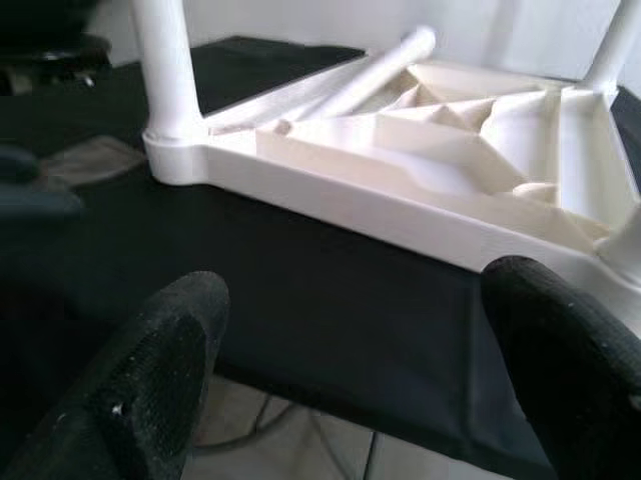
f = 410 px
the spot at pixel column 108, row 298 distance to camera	22.1 cm.
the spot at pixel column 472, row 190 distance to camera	31.5 cm.
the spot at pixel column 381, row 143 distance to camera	38.4 cm.
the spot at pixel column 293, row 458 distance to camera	77.7 cm.
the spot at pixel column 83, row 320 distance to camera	22.0 cm.
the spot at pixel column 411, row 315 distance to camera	21.7 cm.
